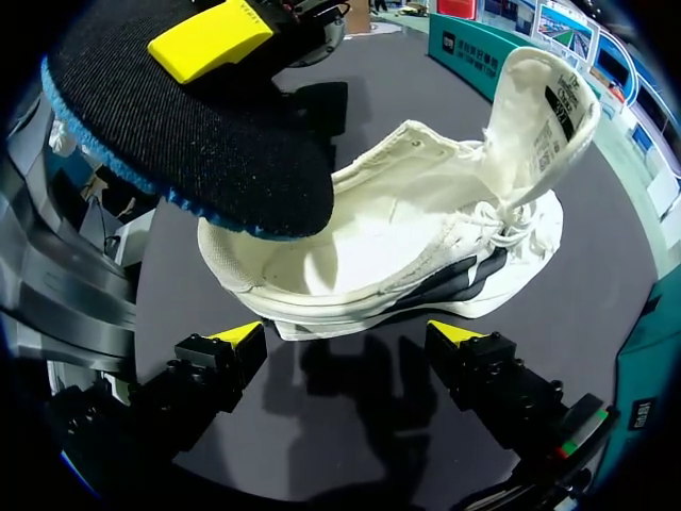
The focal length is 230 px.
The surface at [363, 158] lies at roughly 4.5 inches from the camera.
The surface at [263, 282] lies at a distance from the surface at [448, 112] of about 14.0 inches.
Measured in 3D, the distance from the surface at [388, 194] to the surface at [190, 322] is 8.8 inches.
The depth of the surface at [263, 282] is 3.9 inches.
